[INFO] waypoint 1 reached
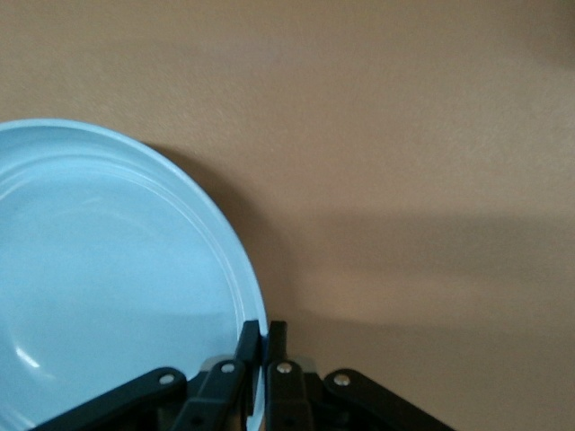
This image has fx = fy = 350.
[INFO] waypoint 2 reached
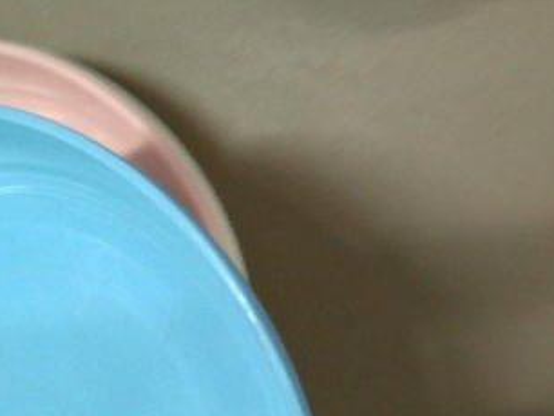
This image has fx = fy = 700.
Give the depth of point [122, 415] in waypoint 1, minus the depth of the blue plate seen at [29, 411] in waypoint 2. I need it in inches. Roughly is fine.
-4 in
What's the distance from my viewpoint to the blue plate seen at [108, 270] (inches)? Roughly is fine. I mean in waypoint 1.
about 7 in
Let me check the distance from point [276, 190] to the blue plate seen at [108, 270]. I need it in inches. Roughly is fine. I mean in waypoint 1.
about 4 in
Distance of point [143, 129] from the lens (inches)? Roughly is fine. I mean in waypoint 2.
about 9 in
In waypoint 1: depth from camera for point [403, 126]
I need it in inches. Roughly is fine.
about 7 in
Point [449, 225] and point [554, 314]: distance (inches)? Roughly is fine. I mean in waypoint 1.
about 3 in
